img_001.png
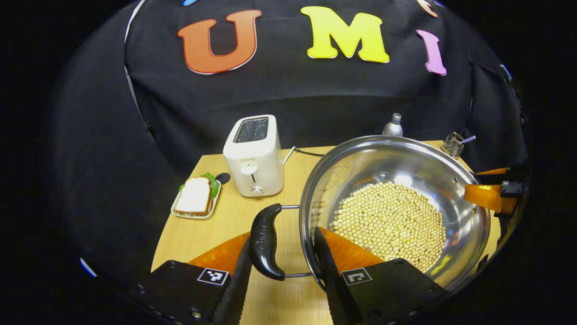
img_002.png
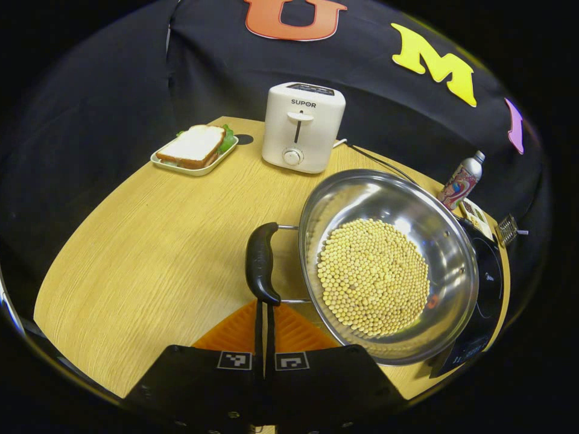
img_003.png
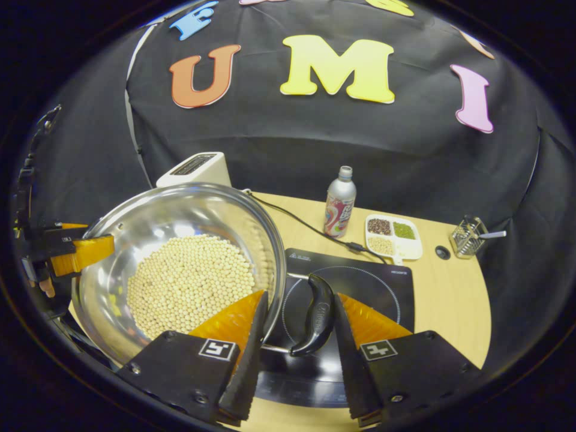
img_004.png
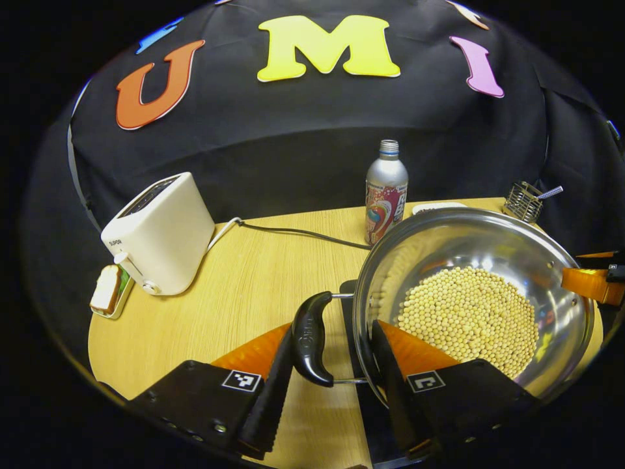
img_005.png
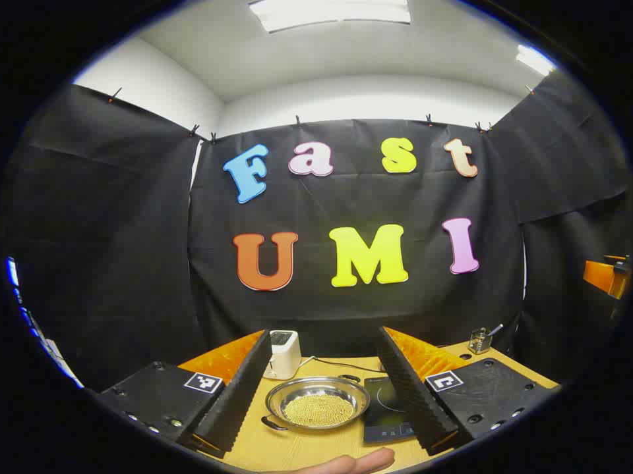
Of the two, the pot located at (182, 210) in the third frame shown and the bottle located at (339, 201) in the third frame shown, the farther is the bottle.
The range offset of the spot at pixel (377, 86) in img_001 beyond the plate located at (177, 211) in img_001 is 21.8 cm.
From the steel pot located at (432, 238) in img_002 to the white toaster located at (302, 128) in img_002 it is 28.4 cm.
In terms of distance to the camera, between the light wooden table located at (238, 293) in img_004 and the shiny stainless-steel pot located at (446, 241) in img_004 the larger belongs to the light wooden table.
